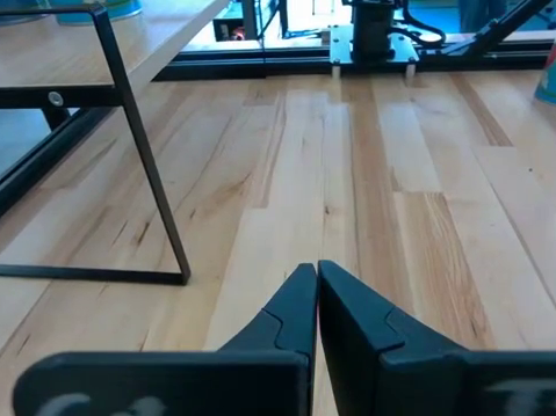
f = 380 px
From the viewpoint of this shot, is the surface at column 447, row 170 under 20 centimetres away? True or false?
False.
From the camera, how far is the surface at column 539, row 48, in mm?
Around 547 millimetres.
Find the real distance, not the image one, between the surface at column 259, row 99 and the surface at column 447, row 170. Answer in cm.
Around 26.8 centimetres.
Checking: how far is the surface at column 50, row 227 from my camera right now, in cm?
Around 32.8 centimetres.
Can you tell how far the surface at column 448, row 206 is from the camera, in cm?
Around 31.7 centimetres.
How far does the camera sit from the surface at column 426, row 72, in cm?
Around 54.7 centimetres.
